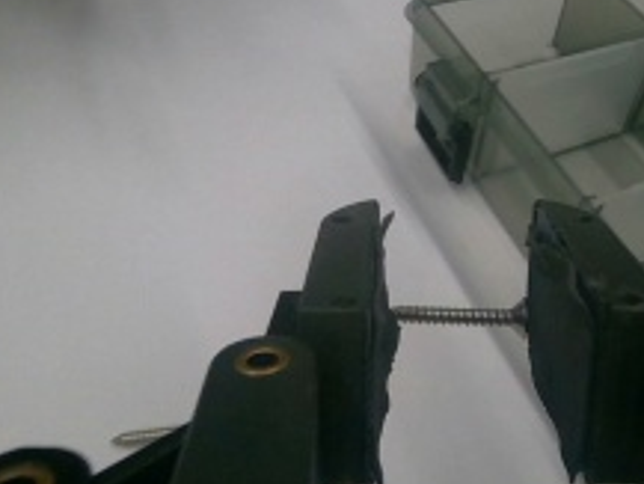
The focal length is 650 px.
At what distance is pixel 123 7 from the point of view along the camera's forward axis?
270 mm

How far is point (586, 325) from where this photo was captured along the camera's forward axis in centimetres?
7.2

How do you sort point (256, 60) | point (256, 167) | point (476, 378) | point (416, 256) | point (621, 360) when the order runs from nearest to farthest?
1. point (621, 360)
2. point (476, 378)
3. point (416, 256)
4. point (256, 167)
5. point (256, 60)

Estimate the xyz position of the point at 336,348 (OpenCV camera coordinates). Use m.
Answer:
(0.002, 0.012, 0.073)

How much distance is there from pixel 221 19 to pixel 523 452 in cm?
20.0

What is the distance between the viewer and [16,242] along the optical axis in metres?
0.200

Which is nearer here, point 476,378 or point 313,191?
point 476,378

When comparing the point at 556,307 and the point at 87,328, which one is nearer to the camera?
the point at 556,307

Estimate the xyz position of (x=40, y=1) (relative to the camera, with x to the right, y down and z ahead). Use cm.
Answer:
(-11.4, -9.8, 27.4)

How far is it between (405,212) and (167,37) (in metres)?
0.125

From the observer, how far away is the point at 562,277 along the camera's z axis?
8.0 cm

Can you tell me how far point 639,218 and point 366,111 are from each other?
0.105 meters

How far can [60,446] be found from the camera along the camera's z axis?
163mm

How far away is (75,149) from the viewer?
0.222 m

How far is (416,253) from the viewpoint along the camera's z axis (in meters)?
0.191

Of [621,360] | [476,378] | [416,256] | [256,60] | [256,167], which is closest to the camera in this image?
[621,360]

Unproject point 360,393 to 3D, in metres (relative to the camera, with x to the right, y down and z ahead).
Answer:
(0.005, 0.017, 0.072)

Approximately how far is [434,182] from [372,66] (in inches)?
2.44

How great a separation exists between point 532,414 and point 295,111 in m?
0.130

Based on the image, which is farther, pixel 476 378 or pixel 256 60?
pixel 256 60

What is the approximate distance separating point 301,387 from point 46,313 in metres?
0.141

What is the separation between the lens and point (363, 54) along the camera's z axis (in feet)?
0.813

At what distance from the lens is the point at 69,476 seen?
0.194 feet
